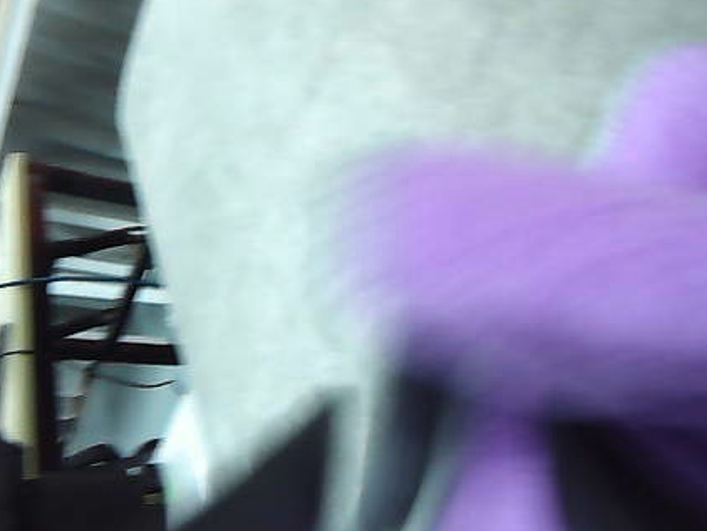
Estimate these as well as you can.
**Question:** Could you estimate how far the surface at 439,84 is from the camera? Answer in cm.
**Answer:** approx. 25.1 cm

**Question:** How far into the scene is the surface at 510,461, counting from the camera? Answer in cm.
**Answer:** approx. 12.4 cm

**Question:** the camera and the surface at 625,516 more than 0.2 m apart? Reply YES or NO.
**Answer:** NO

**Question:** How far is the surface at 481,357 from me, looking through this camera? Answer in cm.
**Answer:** approx. 11.1 cm

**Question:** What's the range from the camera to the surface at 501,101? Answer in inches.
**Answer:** approx. 8.7 in

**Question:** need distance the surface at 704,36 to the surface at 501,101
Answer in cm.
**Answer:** approx. 6.9 cm

